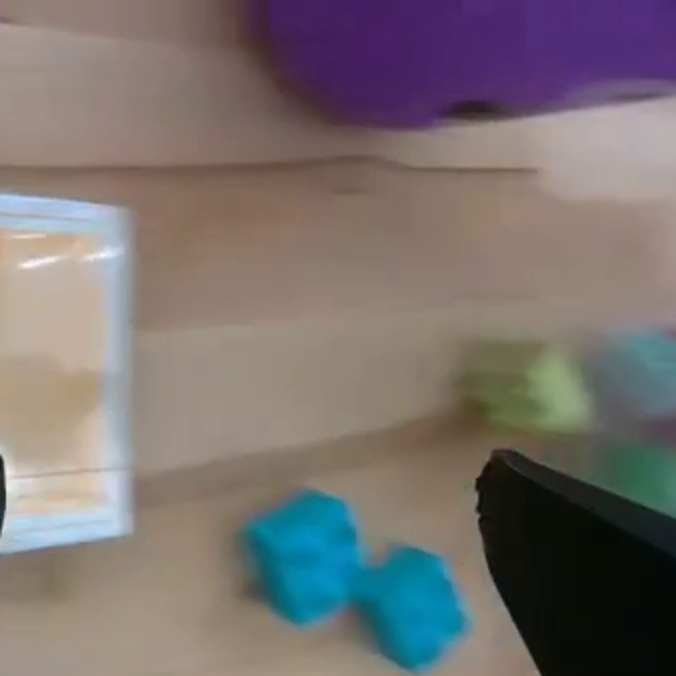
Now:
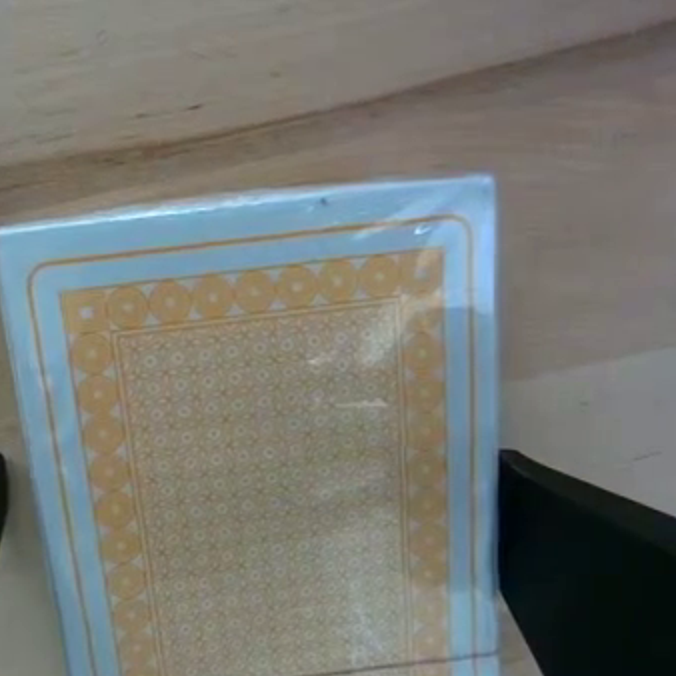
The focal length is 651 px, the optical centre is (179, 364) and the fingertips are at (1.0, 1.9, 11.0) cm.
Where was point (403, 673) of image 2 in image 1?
[71, 477]
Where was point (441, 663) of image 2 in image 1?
[96, 472]
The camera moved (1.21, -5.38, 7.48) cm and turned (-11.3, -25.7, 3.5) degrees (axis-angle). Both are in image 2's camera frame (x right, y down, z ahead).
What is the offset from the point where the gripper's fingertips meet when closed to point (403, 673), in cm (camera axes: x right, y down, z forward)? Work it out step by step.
Same point in image 1: (71, 477)
Lens distortion: small
Corrected for the turn = (71, 477) rotated by (11.3, 25.7, -3.5) degrees = (373, 344)
Parallax in y = 344 - 673 = -329 px
Pixels from centre = 344 - 364 = -20 px
Depth = (focal length · move down - pixels from centre · move ahead) / parallax = (651 · (-5.38) - (-20) · 7.48) / (-329) = (-3502.38 - (-149.6)) / (-329) = -3352.78 / (-329) = 10.2 cm
Right of the camera = (x - centre x) · depth / focal length = (403 - 179) · 10.2 / 651 = 3.5 cm
Down from the camera = (y - centre y) · depth / focal length = (673 - 364) · 10.2 / 651 = 4.8 cm
Offset = (right, down, depth) - fingertips = (3.5, 4.8, 10.2) - (1.0, 1.9, 11.0) = (2.5, 2.9, -0.8) cm
Between the fingers? no
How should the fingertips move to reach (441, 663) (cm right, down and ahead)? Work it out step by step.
Same point in image 1: (96, 472)
Lens distortion: small
Corrected for the turn = (96, 472) rotated by (11.3, 25.7, -3.5) degrees = (399, 338)
Parallax in y = 338 - 663 = -325 px
Pixels from centre = 338 - 364 = -26 px
Depth = (focal length · move down - pixels from centre · move ahead) / parallax = (651 · (-5.38) - (-26) · 7.48) / (-325) = (-3502.38 - (-194.48)) / (-325) = -3307.9 / (-325) = 10.2 cm
Right of the camera = (x - centre x) · depth / focal length = (441 - 179) · 10.2 / 651 = 4.1 cm
Down from the camera = (y - centre y) · depth / focal length = (663 - 364) · 10.2 / 651 = 4.7 cm
Offset = (right, down, depth) - fingertips = (4.1, 4.7, 10.2) - (1.0, 1.9, 11.0) = (3.1, 2.8, -0.8) cm
Between the fingers? no
